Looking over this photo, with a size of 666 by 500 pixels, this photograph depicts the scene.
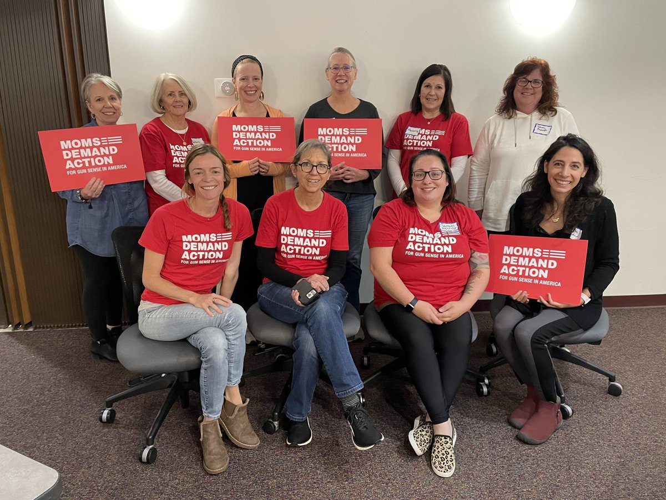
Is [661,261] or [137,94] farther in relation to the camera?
[661,261]

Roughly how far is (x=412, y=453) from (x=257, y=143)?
6.44 ft

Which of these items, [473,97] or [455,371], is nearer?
[455,371]

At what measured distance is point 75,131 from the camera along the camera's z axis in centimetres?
254

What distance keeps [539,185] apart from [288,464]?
1879 mm

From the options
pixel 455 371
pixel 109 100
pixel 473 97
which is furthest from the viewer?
pixel 473 97

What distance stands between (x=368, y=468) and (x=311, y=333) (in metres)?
0.64

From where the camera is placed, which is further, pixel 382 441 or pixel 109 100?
pixel 109 100

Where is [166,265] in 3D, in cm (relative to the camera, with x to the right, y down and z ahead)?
(-78, 7, 208)

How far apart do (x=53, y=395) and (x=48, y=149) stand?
137 centimetres

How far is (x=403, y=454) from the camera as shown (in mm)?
2045

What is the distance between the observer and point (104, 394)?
2.51m

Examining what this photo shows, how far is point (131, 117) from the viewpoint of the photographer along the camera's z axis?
3.10 metres

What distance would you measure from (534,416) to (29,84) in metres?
3.60

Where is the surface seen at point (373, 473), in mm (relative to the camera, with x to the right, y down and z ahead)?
(174, 966, 1931)

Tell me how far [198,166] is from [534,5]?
269 centimetres

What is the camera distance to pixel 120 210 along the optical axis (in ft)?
8.87

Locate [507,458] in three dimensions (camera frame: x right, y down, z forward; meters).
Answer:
(0.79, 0.94, 2.02)

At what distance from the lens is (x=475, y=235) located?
7.38 feet

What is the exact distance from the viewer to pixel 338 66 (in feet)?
9.25

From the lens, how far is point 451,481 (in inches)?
74.2

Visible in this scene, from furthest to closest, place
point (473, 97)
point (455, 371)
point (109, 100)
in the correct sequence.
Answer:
1. point (473, 97)
2. point (109, 100)
3. point (455, 371)

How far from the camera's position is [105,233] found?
8.88 ft
